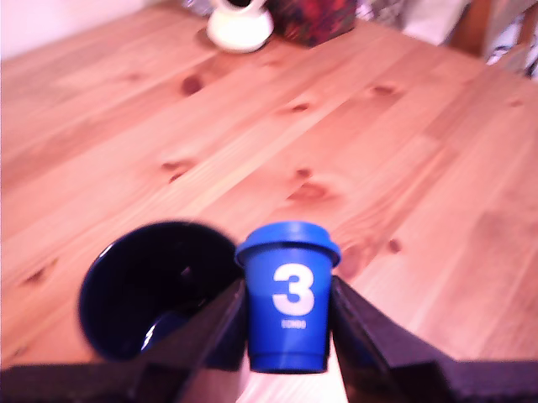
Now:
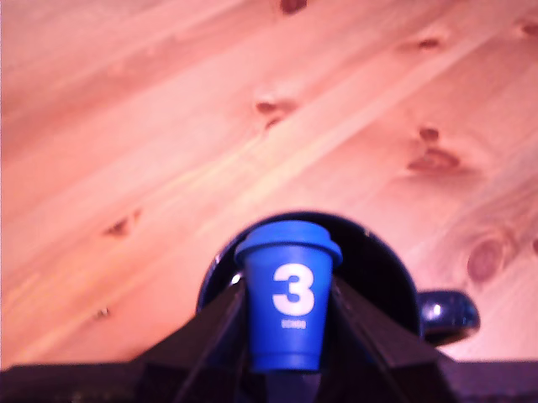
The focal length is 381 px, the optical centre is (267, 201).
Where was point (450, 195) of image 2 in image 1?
[321, 216]
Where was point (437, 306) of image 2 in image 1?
hidden
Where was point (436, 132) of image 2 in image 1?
[309, 170]
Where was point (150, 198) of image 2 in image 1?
[66, 249]
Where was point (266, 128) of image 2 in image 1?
[170, 181]
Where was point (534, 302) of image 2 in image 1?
[391, 288]
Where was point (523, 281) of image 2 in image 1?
[381, 273]
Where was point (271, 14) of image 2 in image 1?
[172, 96]
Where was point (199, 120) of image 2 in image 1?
[111, 181]
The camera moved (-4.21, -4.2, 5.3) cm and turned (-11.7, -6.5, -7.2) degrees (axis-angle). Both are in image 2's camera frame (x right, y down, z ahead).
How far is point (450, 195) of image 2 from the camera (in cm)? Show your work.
Same point in image 1: (321, 216)
Lens distortion: small
Corrected for the turn = (321, 216) rotated by (11.7, 6.5, 7.2) degrees = (369, 147)
Parallax in x = 369 - 450 = -81 px
Pixels from centre = 369 - 267 = 102 px
Depth = (focal length * move right - pixels from centre * move ahead) / parallax = (381 * (-4.21) - 102 * 5.3) / (-81) = (-1604.01 - 540.6) / (-81) = -2144.61 / (-81) = 26.5 cm
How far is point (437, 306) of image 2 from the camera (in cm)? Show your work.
Same point in image 1: hidden, so can't triangulate
Depth ≈ 15.0 cm
